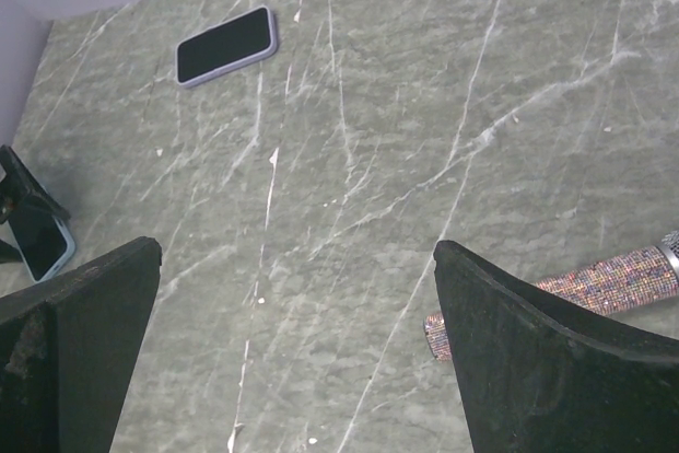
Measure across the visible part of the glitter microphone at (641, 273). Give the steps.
Real size ≈ 4.0 cm
Opposite edges: (635, 249), (649, 303)
Size in the image = √((649 - 635)² + (303 - 249)²) = 56 px
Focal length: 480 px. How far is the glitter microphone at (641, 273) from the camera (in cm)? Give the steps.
Depth = focal length × real size / size in the image = 480 × 4.0 / 56 = 34.3 cm
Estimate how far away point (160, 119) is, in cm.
65.2
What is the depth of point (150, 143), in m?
0.65
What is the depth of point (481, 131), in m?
0.47
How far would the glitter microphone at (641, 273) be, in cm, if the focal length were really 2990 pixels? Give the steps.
Depth = focal length × real size / size in the image = 2990 × 4.0 / 56 = 213.6 cm
